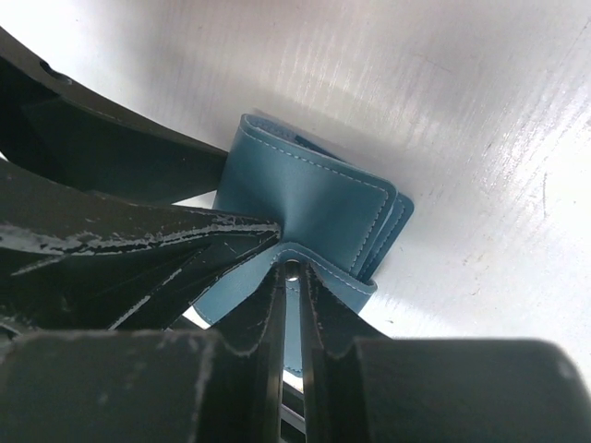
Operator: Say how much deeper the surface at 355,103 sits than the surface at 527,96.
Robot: About 0.025m.
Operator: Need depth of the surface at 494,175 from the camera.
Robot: It's 0.136m away.
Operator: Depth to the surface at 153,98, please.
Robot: About 0.182m.
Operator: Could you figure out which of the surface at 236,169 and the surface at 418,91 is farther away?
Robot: The more distant is the surface at 236,169.
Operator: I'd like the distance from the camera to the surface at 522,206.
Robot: The camera is 0.136m from the surface at 522,206.
